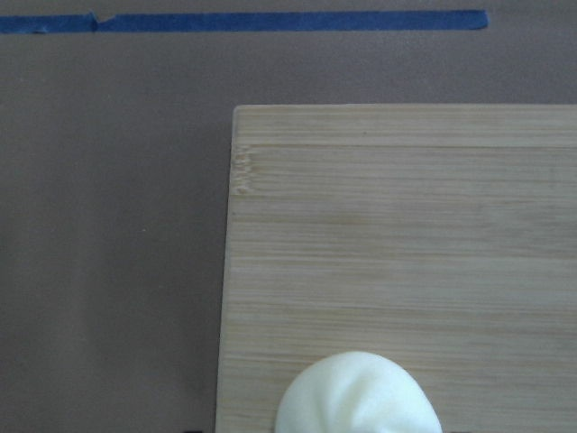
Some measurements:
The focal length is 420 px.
Query: What's the 3D distance the spot at pixel (154, 170) to the spot at pixel (349, 387)? Use centimetres.
Result: 13.1 cm
Query: In this photo, does the spot at pixel (281, 370) lie less than 20 cm from the point the shot was taken from? Return a boolean.
Result: true
Query: depth from camera for the spot at pixel (561, 90)
Use centimetres.
Result: 19.4 cm
Query: Let me know the depth of the spot at pixel (349, 387). Use centimetres.
Result: 14.0 cm
